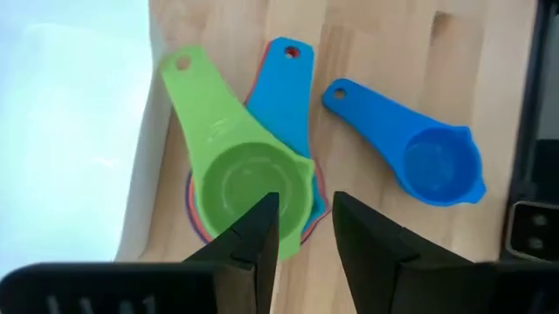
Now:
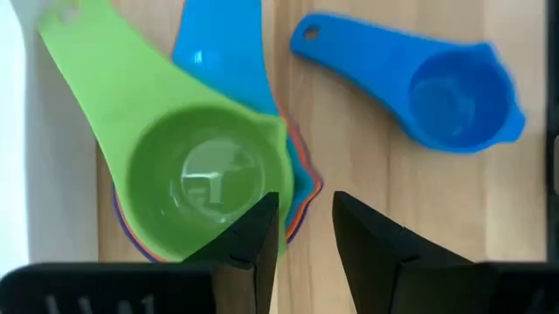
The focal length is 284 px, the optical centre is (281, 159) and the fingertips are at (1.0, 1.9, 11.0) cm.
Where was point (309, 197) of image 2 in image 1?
[319, 217]
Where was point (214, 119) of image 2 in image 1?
[263, 152]
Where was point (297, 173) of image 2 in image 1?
[315, 199]
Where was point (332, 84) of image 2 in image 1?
[348, 135]
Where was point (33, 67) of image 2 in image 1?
[151, 96]
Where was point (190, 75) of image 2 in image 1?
[256, 119]
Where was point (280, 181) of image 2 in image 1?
[303, 205]
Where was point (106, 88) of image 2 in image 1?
[198, 120]
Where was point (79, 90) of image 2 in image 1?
[180, 118]
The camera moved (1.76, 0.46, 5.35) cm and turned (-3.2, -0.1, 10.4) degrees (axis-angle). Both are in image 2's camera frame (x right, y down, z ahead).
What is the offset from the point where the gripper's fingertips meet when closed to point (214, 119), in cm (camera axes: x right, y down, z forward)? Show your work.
In image 1: (263, 152)
Lens distortion: small
Without the rotation = (263, 152) rotated by (3.2, 0.1, -10.4) degrees = (261, 140)
Disparity in x = 261 − 214 = 47 px
Pixels from centre = 261 − 281 = -20 px
Depth = (focal length × move right − pixels from centre × move ahead) ÷ disparity = (284 × 1.76 − (-20) × 5.35) ÷ 47 = (499.84 − (-107)) ÷ 47 = 606.84 ÷ 47 = 12.9 cm
Right of the camera = (x − centre x) × depth ÷ focal length = (214 − 281) × 12.9 ÷ 284 = -3.0 cm
Down from the camera = (y − centre y) × depth ÷ focal length = (119 − 159) × 12.9 ÷ 284 = -1.8 cm
From the fingertips = (right, down, depth) − fingertips = (-3.0, -1.8, 12.9) − (1.0, 1.9, 11.0) = (-4.0, -3.7, 1.9) cm
Between the fingers? no
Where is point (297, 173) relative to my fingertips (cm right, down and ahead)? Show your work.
In image 1: (315, 199)
Lens distortion: small
Without the rotation = (315, 199) rotated by (3.2, 0.1, -10.4) degrees = (321, 176)
Disparity in x = 321 − 297 = 24 px
Pixels from centre = 321 − 281 = 40 px
Depth = (focal length × move right − pixels from centre × move ahead) ÷ disparity = (284 × 1.76 − 40 × 5.35) ÷ 24 = (499.84 − 214) ÷ 24 = 285.84 ÷ 24 = 11.9 cm
Right of the camera = (x − centre x) × depth ÷ focal length = (297 − 281) × 11.9 ÷ 284 = 0.7 cm
Down from the camera = (y − centre y) × depth ÷ focal length = (173 − 159) × 11.9 ÷ 284 = 0.6 cm
From the fingertips = (right, down, depth) − fingertips = (0.7, 0.6, 11.9) − (1.0, 1.9, 11.0) = (-0.3, -1.3, 0.9) cm
Between the fingers? maybe
